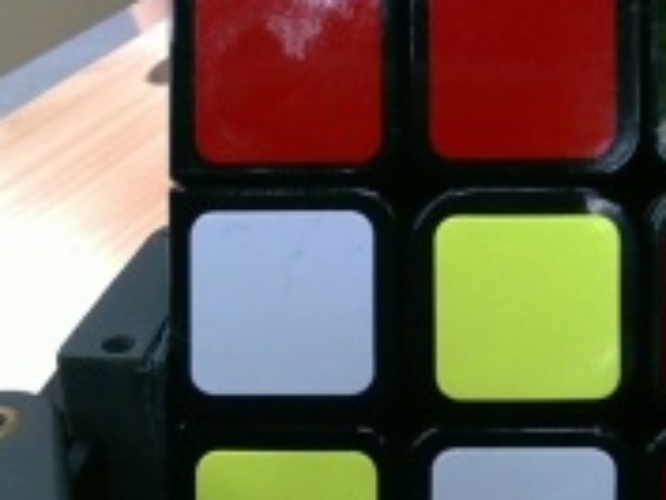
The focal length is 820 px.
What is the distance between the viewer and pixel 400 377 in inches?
2.72

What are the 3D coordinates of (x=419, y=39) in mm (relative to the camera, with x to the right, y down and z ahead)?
(7, -18, 68)

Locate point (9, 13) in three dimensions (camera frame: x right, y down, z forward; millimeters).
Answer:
(-611, -451, 1603)

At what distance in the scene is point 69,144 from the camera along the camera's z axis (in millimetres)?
455

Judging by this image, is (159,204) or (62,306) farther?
(159,204)

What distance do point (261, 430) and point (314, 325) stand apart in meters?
0.010

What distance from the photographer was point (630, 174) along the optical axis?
0.218 ft

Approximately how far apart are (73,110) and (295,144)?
45.2 cm

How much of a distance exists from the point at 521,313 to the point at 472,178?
0.040 feet

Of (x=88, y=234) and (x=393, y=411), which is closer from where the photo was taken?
(x=393, y=411)

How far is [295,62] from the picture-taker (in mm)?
69

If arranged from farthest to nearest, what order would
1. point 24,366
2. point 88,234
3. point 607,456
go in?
1. point 88,234
2. point 24,366
3. point 607,456

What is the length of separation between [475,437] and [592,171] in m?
0.024

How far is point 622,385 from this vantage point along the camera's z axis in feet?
0.212

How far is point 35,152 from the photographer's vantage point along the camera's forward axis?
0.459m

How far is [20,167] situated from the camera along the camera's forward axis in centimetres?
45.0

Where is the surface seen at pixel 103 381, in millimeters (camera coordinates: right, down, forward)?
(-20, 11, 72)

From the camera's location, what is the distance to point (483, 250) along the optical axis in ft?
0.221

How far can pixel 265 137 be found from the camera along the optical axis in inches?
2.71

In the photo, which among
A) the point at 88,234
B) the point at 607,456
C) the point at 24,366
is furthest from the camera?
the point at 88,234

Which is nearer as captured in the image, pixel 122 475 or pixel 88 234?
pixel 122 475

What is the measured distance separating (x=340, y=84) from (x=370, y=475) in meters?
0.033
